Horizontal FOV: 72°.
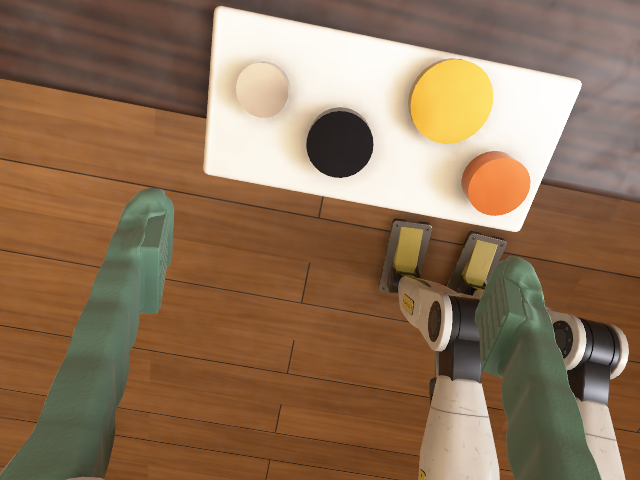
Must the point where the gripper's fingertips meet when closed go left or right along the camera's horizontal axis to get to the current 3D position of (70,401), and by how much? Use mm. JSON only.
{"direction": "left", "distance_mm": 51}

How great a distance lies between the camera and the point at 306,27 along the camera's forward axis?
0.967ft

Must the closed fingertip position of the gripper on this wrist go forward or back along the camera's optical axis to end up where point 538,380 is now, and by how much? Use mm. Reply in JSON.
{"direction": "back", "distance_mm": 61}

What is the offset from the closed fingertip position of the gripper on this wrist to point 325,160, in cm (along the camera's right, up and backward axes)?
(-0.1, 6.5, -14.1)

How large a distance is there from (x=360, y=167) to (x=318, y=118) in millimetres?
46

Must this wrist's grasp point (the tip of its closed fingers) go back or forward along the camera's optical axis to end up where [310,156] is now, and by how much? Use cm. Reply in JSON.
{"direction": "forward", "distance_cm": 14.0}

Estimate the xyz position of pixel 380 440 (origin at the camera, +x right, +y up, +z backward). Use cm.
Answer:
(21.3, -70.6, -154.2)

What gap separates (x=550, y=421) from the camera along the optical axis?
102 mm

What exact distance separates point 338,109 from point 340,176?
0.155 feet

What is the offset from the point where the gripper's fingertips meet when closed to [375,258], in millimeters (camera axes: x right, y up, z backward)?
(151, -45, -1050)

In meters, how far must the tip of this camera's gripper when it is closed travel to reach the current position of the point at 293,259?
1.06

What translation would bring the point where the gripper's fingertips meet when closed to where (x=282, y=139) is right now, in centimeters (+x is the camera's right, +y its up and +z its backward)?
(-3.3, 8.2, -15.1)

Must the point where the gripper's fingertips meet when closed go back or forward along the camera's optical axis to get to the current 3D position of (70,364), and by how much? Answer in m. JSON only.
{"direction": "back", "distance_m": 0.086}

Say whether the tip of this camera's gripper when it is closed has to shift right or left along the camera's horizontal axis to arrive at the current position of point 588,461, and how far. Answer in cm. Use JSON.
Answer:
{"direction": "right", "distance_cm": 5.2}

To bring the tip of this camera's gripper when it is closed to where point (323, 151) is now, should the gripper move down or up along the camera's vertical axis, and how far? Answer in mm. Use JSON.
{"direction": "up", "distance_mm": 71}

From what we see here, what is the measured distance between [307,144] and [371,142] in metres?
0.04

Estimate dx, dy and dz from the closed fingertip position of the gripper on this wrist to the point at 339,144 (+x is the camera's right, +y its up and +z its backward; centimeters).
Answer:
(0.9, 7.5, -13.5)

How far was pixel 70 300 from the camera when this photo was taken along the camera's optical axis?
4.354 ft

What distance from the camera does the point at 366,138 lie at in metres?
0.31

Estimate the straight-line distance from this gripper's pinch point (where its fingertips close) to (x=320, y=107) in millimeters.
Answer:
174
